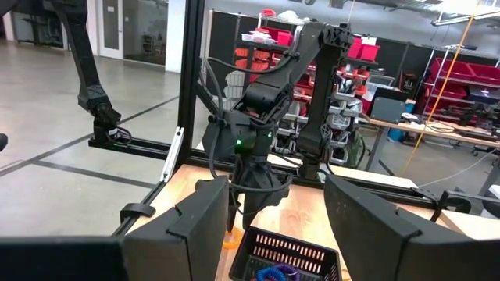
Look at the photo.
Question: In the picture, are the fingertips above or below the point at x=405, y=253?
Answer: above

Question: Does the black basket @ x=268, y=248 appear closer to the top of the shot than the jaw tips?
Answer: no

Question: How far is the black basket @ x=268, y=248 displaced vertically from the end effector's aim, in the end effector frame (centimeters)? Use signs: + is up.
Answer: -27.2

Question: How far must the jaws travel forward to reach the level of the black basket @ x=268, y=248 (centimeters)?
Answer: 24.9

